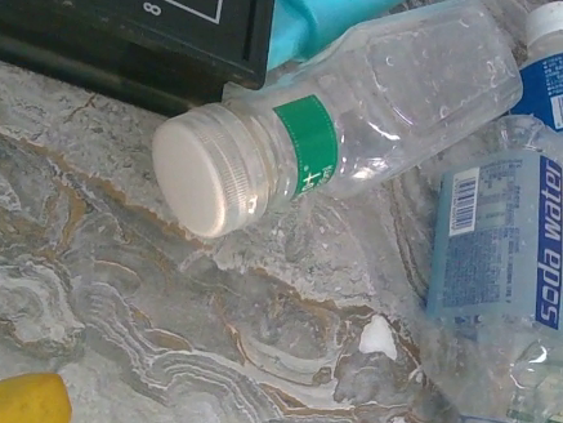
Suppose the white cap near column 554, row 21 gets nudged to the right in the picture; would it end up more centred? Answer in JSON. -> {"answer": "no"}
If the camera image were accidentally flipped horizontally once, which side of the gripper would the white cap near column 554, row 21 be on, left or right? Answer in JSON. -> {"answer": "left"}
